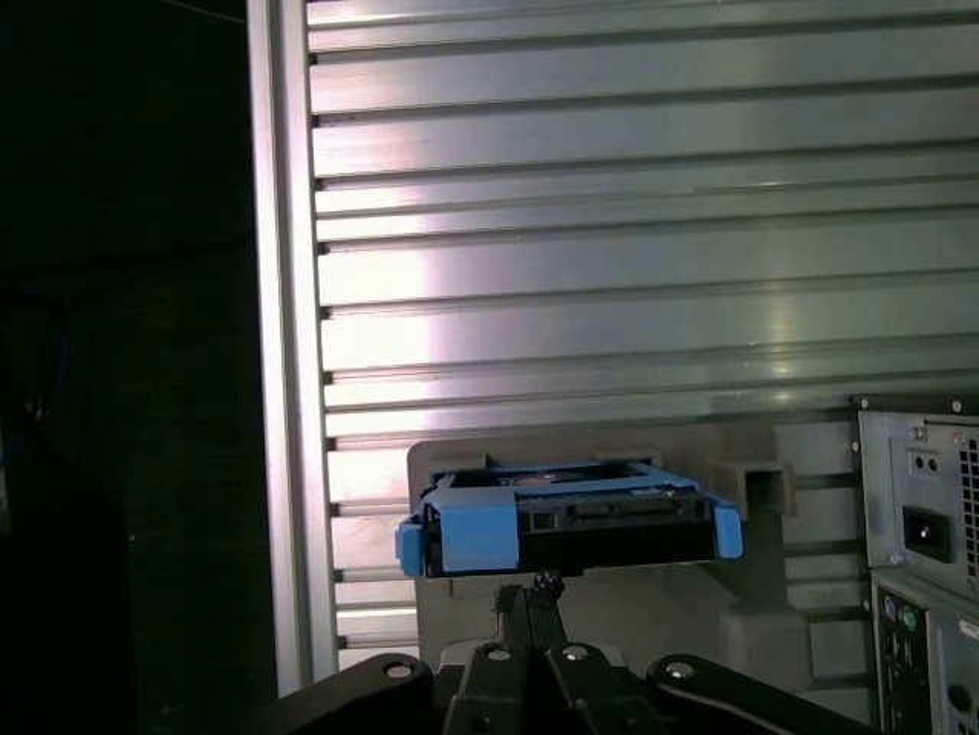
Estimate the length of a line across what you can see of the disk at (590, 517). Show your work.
Actual size ≈ 11.5 cm
Edge pixels: (397, 528), (737, 510)
Size in the image = sqrt((737 - 397)^2 + (528 - 510)^2) = 340 px
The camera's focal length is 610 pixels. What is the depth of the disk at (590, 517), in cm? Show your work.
Depth = focal length * actual size / size in the image = 610 * 11.5 / 340 = 20.6 cm
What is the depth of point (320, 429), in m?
0.37
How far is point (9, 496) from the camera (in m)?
1.00
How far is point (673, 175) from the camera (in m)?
0.37
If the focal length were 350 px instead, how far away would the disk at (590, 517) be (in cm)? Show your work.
Depth = focal length * actual size / size in the image = 350 * 11.5 / 340 = 11.8 cm
